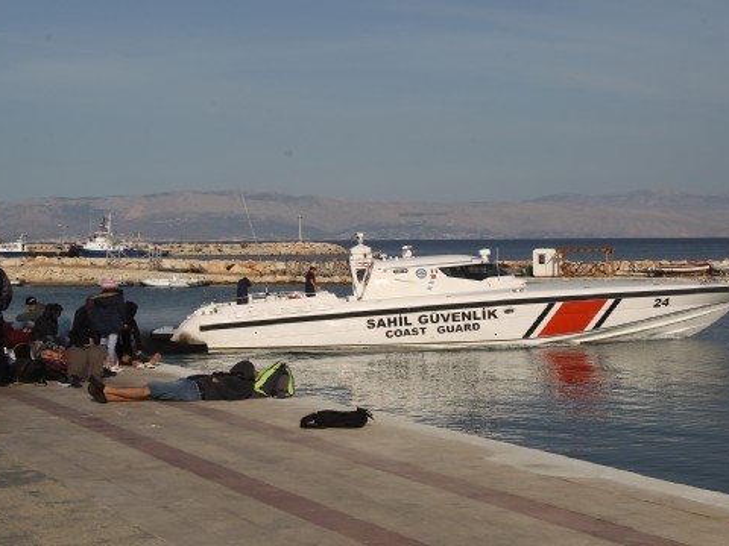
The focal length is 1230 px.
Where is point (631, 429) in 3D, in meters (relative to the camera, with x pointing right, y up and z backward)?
(3.94, -2.32, -18.43)

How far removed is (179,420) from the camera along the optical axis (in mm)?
13157

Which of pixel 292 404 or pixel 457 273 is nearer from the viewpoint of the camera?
pixel 292 404

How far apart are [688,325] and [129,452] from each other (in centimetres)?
2646

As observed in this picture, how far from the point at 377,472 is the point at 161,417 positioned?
3.84 meters

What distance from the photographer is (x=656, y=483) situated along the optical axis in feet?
32.5

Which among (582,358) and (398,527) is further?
(582,358)

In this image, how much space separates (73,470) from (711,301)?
2755 cm

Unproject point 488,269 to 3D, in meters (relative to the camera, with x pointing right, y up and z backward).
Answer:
(3.26, 0.10, -32.69)

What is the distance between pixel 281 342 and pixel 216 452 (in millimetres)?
20313

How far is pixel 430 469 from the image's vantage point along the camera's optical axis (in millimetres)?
10414

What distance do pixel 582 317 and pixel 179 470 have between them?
24.2 m

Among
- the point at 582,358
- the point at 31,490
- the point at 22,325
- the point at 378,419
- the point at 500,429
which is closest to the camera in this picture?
the point at 31,490

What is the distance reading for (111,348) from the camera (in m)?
19.3

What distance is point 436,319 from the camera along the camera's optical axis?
105ft

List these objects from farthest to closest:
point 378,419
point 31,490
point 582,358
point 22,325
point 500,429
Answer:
point 582,358
point 22,325
point 500,429
point 378,419
point 31,490

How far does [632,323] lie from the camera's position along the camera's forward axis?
33.9m

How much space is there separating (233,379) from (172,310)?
52996 mm

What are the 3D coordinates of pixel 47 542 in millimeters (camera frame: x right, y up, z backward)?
(-2002, -1705, -7734)

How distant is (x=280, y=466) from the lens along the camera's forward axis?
1054 cm

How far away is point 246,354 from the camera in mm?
31996

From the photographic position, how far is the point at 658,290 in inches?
1353
